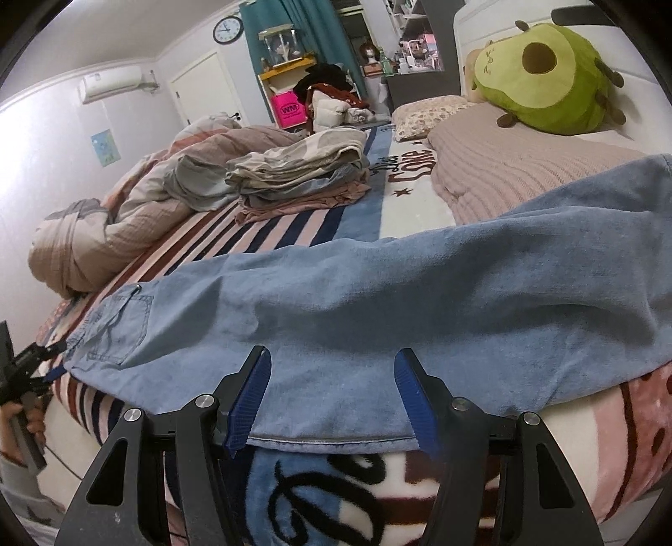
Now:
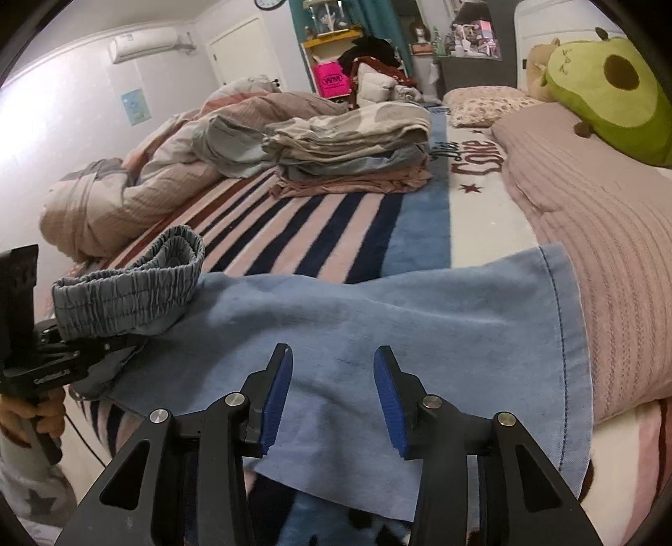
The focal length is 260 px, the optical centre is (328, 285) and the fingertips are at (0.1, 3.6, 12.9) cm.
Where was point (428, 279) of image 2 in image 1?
[357, 261]
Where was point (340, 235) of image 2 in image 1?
[292, 245]
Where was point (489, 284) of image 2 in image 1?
[407, 257]
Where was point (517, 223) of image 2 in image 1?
[439, 212]
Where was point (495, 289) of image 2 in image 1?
[412, 261]
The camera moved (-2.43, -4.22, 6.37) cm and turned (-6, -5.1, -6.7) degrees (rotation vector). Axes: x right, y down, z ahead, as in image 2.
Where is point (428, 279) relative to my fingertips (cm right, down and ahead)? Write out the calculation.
Match in image 1: (357, 261)
Lens distortion: too large to triangulate
Depth ~ 16.9 cm
Right of the camera ~ 6.8 cm
Down from the camera ~ -0.4 cm
From the fingertips = (right, down, depth) - fingertips = (6.8, -0.4, 16.9) - (0.1, 3.6, 12.9) = (6.7, -4.0, 4.0) cm
Is that point where the fingertips would close? no
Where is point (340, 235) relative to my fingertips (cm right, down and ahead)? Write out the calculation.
Match in image 1: (292, 245)
Lens distortion: small
Without the rotation = (292, 245) rotated by (6, 5.1, 6.7) degrees = (321, 214)
Disparity in y = 214 - 235 = -21 px
Pixels from centre = 214 - 285 = -71 px
Depth = (focal length * move down - pixels from centre * move ahead) / disparity = (260 * (-4.22) - (-71) * 6.37) / (-21) = (-1097.2 - (-452.27)) / (-21) = -644.93 / (-21) = 30.7 cm
Right of the camera = (x - centre x) * depth / focal length = (340 - 328) * 30.7 / 260 = 1.4 cm
Down from the camera = (y - centre y) * depth / focal length = (235 - 285) * 30.7 / 260 = -5.9 cm
From the fingertips = (right, down, depth) - fingertips = (1.4, -5.9, 30.7) - (0.1, 3.6, 12.9) = (1.3, -9.5, 17.8) cm
Is that point where the fingertips would close? no
